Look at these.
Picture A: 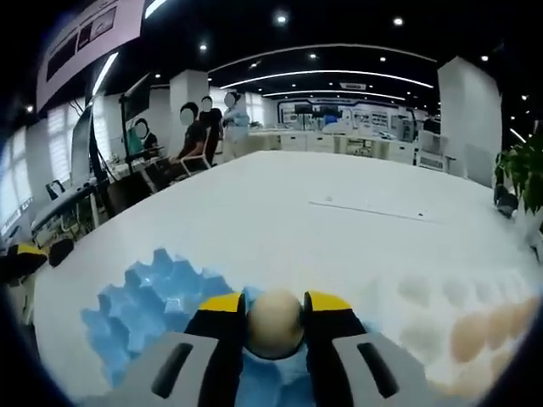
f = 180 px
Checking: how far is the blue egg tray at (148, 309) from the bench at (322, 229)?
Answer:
Just about 24.7 cm.
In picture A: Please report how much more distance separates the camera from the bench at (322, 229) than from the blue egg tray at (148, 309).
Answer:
Close to 15.3 cm.
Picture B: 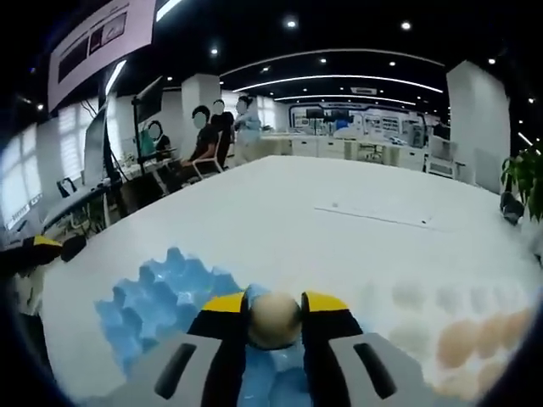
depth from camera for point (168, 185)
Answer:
Roughly 177.6 cm.
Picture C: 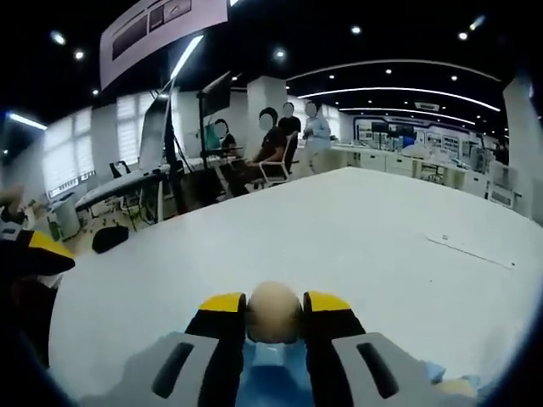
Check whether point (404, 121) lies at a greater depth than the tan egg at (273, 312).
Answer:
yes
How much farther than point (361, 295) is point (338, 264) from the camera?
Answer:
It's 5.2 cm farther away.
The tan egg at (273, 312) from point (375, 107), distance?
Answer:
It's about 640.0 cm.
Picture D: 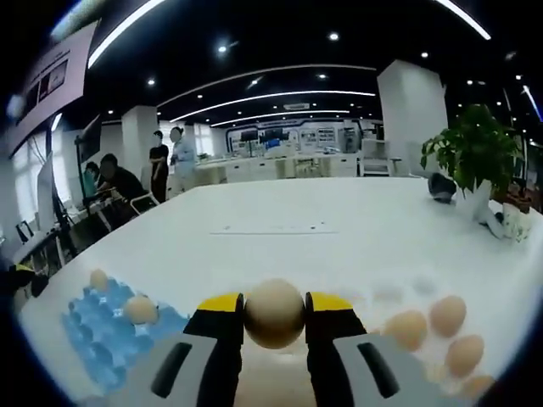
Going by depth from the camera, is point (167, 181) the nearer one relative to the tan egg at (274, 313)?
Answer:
no
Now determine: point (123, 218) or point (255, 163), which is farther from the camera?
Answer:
It's point (255, 163).
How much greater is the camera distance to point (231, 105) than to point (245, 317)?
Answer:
by 456.0 cm
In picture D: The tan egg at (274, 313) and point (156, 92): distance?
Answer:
Roughly 493.7 cm.
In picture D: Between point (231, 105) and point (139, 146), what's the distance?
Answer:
About 293.4 cm apart.
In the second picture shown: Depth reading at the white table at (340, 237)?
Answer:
Roughly 26.3 cm.
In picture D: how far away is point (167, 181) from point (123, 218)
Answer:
Just about 173.8 cm.
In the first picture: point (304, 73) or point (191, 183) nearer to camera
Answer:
Point (191, 183) is closest.
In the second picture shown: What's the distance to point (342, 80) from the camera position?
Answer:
It's 418.1 cm away.
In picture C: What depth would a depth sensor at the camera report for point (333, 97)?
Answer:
494.2 cm.
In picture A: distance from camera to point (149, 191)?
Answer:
I'd say 167.2 cm.
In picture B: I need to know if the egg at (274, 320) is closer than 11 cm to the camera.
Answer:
yes
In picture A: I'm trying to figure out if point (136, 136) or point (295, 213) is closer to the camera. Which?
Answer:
point (295, 213)
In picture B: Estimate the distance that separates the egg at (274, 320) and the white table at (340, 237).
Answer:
I get 20.5 cm.
